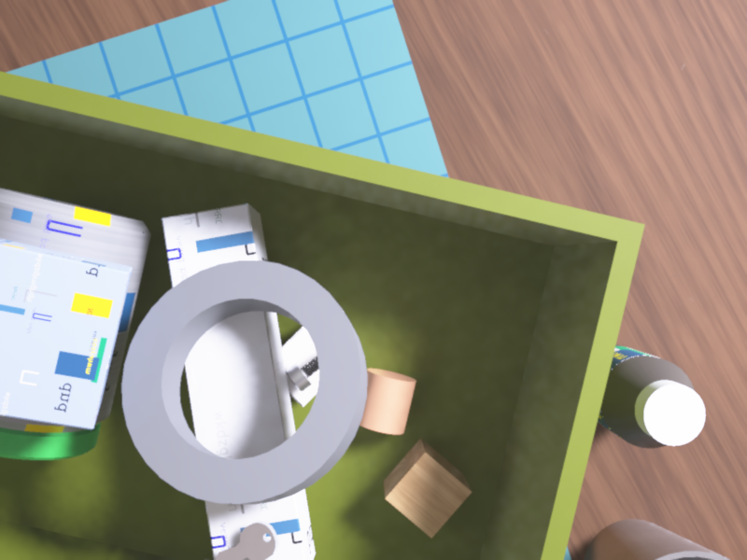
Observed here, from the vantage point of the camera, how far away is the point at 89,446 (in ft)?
1.375

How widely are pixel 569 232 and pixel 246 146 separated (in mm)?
157

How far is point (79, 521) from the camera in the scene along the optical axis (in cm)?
46.9

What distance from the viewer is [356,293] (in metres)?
0.468

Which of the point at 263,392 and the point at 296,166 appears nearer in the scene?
the point at 296,166

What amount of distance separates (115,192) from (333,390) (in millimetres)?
205

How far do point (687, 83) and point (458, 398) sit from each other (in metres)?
0.239

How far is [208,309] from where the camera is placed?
374 millimetres

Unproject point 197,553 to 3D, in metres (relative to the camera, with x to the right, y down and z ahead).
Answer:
(-0.108, 0.167, 0.471)

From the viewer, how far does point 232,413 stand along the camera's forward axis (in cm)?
39.7

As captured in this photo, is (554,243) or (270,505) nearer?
(270,505)

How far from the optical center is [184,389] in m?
0.468

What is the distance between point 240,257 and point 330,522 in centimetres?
18.0

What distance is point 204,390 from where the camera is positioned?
39.8 centimetres

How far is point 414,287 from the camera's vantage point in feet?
1.537

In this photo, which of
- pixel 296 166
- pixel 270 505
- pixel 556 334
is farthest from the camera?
pixel 556 334

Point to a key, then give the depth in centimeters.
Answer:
(252, 543), 38.4 centimeters

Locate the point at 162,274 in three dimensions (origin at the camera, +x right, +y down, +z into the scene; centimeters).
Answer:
(-12.8, -0.3, 46.6)
